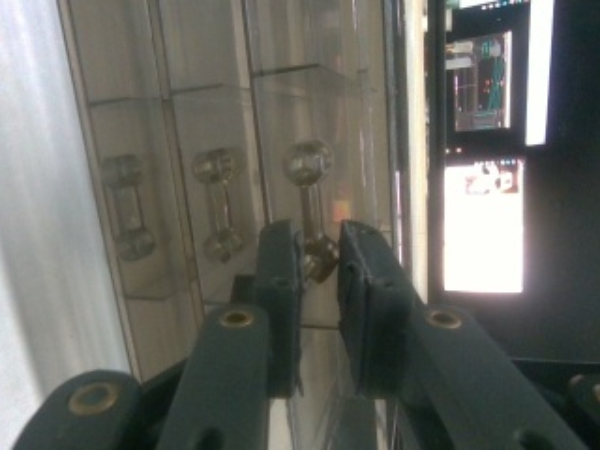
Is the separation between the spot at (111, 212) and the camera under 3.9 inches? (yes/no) no
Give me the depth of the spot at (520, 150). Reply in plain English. The distance from the camera to the spot at (520, 150) is 55.3 inches.
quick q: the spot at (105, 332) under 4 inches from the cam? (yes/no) no
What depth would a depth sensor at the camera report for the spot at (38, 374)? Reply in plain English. Relative to the camera, the spot at (38, 374) sits at a depth of 4.9 inches.
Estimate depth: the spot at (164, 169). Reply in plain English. The z-distance from the camera to the spot at (164, 169) is 4.6 inches.
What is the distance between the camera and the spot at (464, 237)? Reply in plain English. From the look of it, the spot at (464, 237) is 61.0 inches from the camera.
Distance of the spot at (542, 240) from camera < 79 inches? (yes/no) yes
